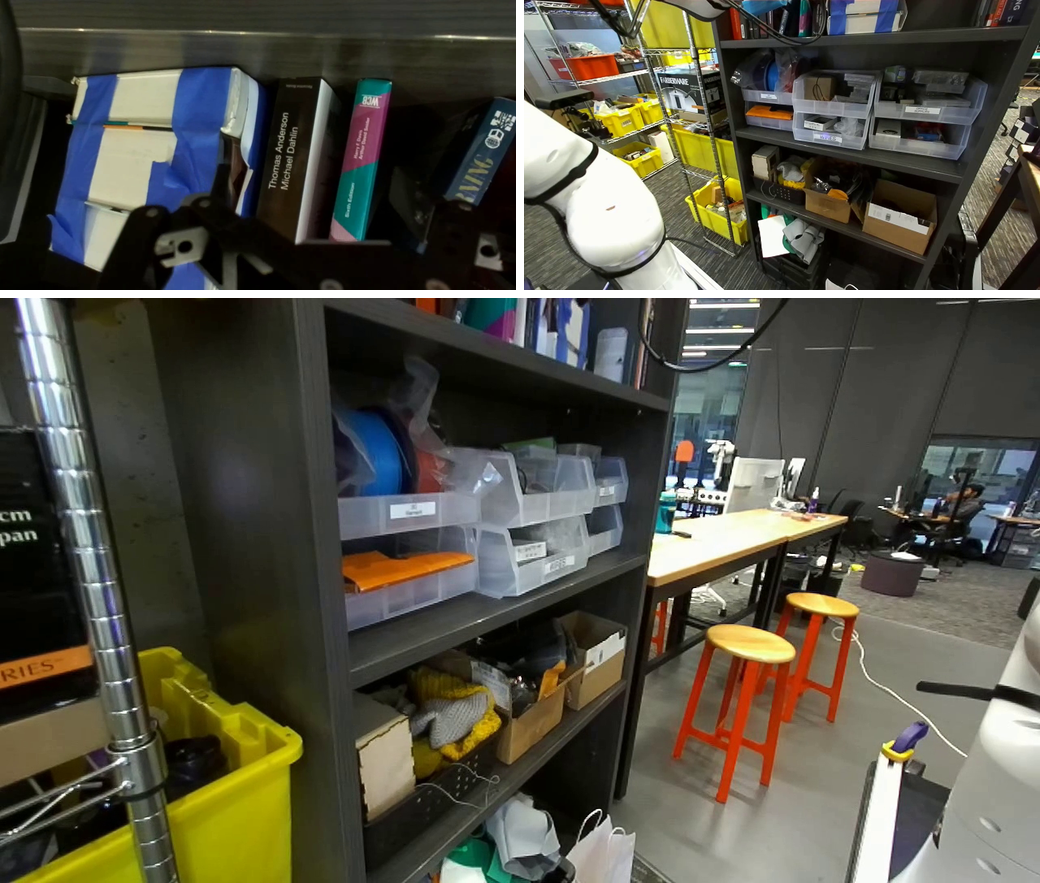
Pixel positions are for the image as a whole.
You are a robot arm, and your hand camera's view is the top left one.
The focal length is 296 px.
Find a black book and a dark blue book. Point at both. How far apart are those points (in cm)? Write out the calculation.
Black book: pixel (290, 158), depth ≈ 22.7 cm
Dark blue book: pixel (483, 153), depth ≈ 21.0 cm
Offset in the image plane ≈ 13.5 cm
Depth offset = 22.7 - 21.0 = 1.7 cm
Distance = √(offset in the image plane² + depth offset²) = √(13.5² + 1.7²) = 13.6 cm
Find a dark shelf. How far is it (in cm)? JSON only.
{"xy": [258, 50], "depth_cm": 19.5}
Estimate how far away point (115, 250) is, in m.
0.087
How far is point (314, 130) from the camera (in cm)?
22.4
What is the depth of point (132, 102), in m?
0.269
